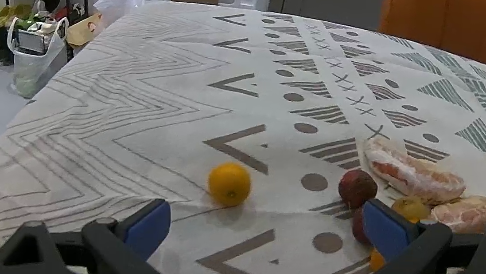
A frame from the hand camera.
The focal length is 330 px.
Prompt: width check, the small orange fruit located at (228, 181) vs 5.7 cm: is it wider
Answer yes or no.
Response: no

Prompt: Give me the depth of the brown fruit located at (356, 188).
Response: Approximately 19.5 cm.

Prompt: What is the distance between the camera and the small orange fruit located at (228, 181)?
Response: 18.1 cm.

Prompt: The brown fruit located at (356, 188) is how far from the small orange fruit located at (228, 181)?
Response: The distance is about 7.8 cm.

